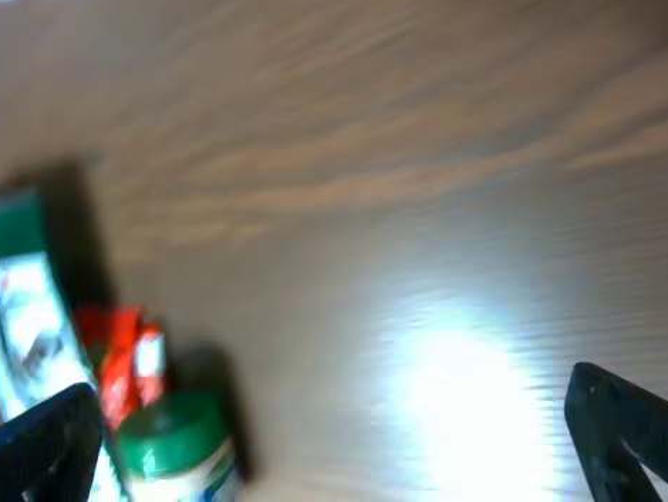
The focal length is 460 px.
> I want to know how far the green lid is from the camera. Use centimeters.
The depth is 27.6 cm.
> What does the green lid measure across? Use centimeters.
I'd put it at 6.4 cm.
